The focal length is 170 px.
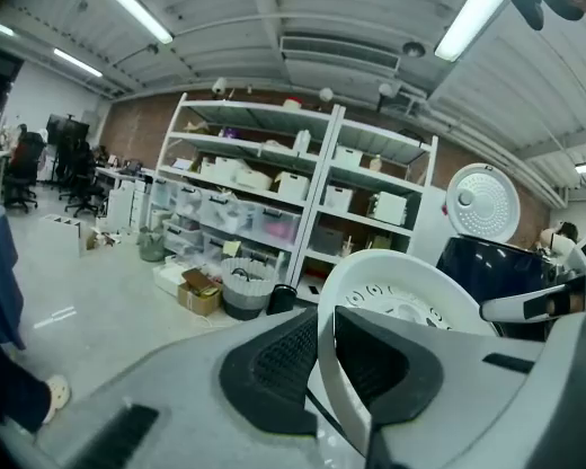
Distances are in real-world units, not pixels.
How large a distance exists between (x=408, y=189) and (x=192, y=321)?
2073 mm

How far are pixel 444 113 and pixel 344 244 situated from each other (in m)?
2.39

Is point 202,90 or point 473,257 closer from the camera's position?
point 473,257

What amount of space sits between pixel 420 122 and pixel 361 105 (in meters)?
0.81

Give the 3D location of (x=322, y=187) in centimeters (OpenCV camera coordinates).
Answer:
(25.2, -40.4, 141.2)

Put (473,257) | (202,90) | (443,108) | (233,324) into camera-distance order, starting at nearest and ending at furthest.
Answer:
(473,257) < (233,324) < (443,108) < (202,90)

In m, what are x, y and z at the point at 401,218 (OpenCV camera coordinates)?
(0.960, -0.138, 1.315)

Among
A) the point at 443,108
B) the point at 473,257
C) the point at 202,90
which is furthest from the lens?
the point at 202,90

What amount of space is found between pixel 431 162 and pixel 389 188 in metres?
0.49

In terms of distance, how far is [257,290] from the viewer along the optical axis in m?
1.18

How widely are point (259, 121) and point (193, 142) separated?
34.60 inches

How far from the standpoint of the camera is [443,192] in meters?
1.19

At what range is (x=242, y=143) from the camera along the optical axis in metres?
1.52

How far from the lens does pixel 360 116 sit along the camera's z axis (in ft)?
5.95

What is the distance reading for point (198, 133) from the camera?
1.76 metres

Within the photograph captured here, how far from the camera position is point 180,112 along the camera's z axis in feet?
5.88

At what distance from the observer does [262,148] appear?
1459mm

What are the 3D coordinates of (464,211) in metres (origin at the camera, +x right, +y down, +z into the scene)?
(0.505, -0.062, 0.349)

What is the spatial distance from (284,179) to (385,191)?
1.15 meters

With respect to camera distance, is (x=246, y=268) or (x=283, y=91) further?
(x=283, y=91)

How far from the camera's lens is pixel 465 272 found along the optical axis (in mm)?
210

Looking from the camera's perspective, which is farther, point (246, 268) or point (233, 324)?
point (246, 268)

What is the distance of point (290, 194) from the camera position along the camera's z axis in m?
1.52
